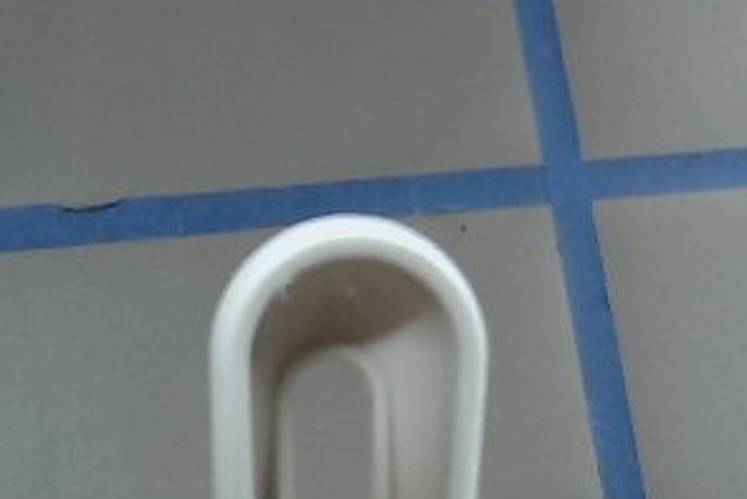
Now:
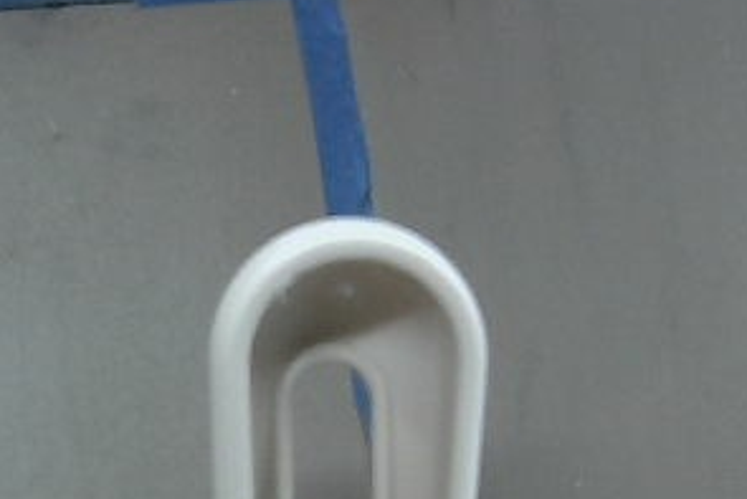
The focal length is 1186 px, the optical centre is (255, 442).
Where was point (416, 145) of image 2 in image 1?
out of view
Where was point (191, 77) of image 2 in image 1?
out of view
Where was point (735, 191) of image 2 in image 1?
out of view
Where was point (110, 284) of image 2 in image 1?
out of view
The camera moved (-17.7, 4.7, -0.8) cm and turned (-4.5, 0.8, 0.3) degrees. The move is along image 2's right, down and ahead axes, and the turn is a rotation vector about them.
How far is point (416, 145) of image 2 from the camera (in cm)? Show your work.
Same point in image 1: out of view, so can't triangulate
Estimated depth ≈ 25.0 cm
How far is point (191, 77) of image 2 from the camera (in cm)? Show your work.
Same point in image 1: out of view, so can't triangulate
Estimated depth ≈ 24.6 cm
